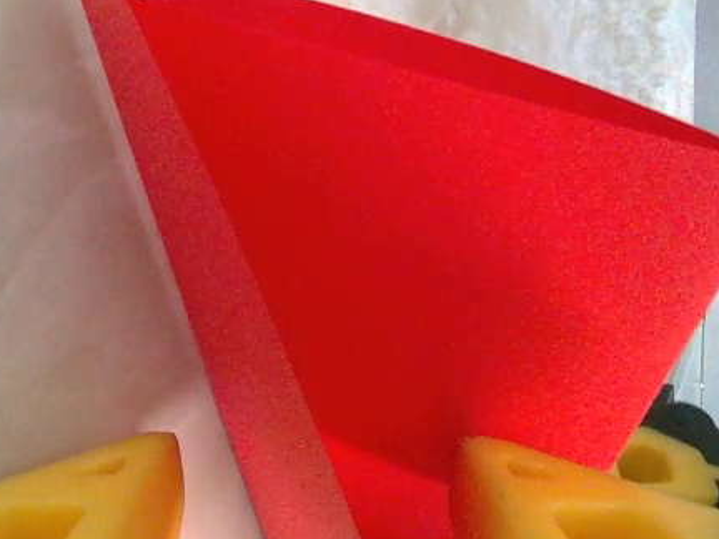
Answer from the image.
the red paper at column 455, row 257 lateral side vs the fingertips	right
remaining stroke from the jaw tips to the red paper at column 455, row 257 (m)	0.01
